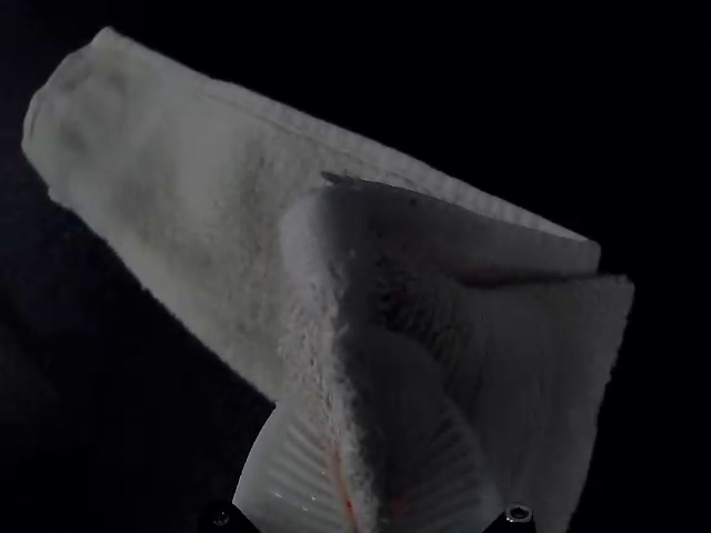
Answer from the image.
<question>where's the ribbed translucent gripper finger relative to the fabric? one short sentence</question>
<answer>It's at the bottom of the view, right up against the folded fabric.</answer>
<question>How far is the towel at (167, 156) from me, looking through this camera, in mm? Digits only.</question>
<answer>276</answer>
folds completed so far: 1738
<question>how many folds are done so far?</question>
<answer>1738 folds</answer>
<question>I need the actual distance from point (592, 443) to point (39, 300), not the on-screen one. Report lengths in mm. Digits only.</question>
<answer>305</answer>
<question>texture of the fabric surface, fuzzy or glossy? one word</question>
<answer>Fuzzy</answer>
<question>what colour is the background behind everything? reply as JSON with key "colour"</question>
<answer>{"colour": "black"}</answer>
